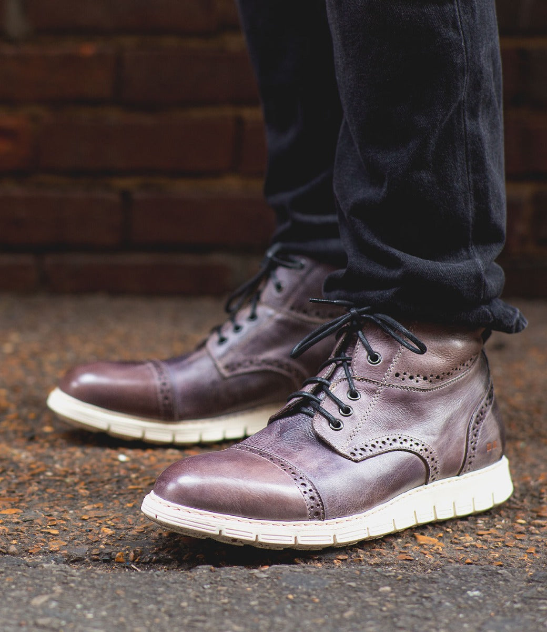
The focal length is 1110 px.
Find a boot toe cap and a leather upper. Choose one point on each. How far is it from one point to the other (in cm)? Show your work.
Boot toe cap: at (232, 486), depth ≈ 70.5 cm
Leather upper: at (372, 438), depth ≈ 75.3 cm
Gap in the image plane ≈ 9.7 cm
Depth gap = 75.3 - 70.5 = 4.8 cm
Distance = sqrt(gap in the image plane^2 + depth gap^2) = sqrt(9.7^2 + 4.8^2) = 10.8 cm
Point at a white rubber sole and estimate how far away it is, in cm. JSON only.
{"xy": [345, 527], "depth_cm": 72.6}
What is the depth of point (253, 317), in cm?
93.1
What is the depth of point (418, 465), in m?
0.76
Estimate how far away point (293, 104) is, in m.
0.95
